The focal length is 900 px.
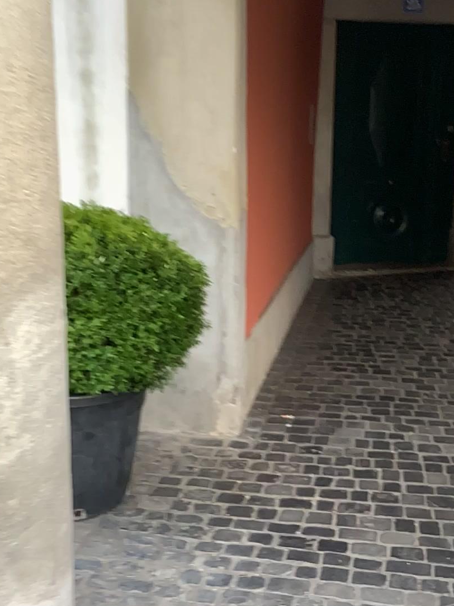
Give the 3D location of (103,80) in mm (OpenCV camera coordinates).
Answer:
(-476, -860, 3483)

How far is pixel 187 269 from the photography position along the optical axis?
3021mm

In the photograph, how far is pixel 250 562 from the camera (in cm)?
273

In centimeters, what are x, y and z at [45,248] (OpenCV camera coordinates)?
(-32, -10, 163)

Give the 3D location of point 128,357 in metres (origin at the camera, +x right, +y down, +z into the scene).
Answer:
(-0.29, 0.16, 2.74)

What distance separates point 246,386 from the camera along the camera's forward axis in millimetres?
3827

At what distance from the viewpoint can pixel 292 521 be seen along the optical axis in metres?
2.99

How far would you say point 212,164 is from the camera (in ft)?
11.4

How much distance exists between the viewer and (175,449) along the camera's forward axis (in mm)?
3580

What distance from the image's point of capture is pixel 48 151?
62.6 inches

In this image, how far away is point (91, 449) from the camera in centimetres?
294

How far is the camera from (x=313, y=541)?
2.85 metres
